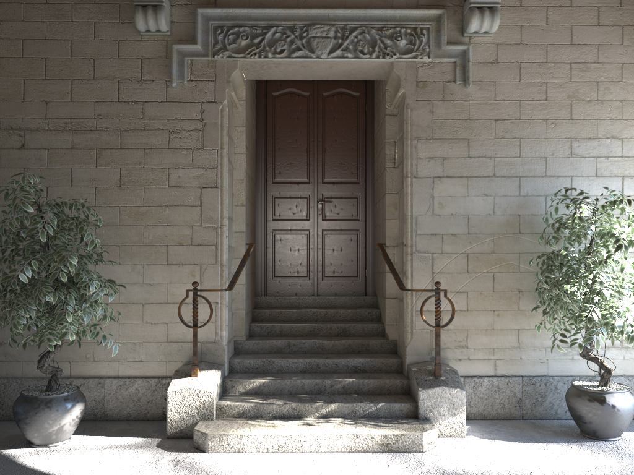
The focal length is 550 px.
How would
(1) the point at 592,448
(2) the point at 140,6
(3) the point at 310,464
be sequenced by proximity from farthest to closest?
(2) the point at 140,6 > (1) the point at 592,448 > (3) the point at 310,464

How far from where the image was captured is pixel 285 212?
16.6 ft

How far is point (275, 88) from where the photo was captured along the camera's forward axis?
16.6 ft

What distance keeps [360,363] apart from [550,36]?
2.70 metres

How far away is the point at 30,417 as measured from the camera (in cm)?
317

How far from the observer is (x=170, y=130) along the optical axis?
3.87 metres

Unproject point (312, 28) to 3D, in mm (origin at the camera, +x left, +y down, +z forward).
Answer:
(33, -1650, 3849)

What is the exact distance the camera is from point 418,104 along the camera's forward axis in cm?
389

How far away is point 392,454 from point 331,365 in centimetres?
97

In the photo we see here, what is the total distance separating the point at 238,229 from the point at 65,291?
1486mm

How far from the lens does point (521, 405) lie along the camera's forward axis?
386 cm

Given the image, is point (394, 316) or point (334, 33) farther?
point (394, 316)

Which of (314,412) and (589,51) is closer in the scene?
(314,412)

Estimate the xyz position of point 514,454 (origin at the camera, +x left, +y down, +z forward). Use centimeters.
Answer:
(-113, 110, 314)

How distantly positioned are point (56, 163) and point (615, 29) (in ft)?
13.4

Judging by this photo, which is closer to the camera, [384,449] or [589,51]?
[384,449]

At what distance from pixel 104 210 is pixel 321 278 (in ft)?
6.59

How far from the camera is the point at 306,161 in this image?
5.07 meters

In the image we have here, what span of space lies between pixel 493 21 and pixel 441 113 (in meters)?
0.68

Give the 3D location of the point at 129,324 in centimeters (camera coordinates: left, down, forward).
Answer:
(132, 43, 385)

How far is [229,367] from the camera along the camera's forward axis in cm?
398

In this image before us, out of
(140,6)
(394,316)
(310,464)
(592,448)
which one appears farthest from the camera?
(394,316)

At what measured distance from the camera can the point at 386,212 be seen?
4.27 metres
